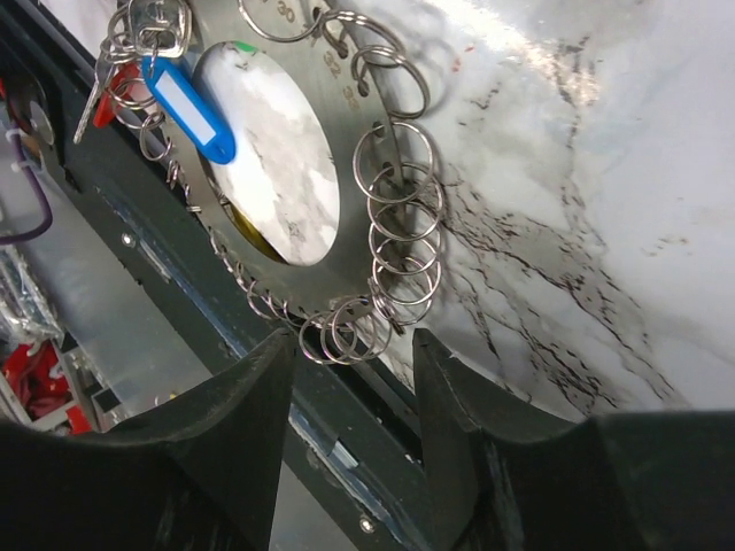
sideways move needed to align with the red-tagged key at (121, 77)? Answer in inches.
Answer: Roughly 4.0 inches to the left.
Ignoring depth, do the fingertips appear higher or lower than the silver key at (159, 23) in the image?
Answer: In the image, the fingertips appear lower than the silver key at (159, 23).
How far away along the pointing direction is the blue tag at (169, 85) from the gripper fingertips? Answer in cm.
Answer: About 9.1 centimeters, forward only.
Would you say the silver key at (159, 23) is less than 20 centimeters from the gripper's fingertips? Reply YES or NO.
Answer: YES
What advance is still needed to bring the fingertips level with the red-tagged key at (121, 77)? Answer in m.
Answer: The red-tagged key at (121, 77) is 0.111 meters ahead.
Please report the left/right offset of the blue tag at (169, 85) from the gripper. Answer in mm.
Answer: It's 72 millimeters to the left.
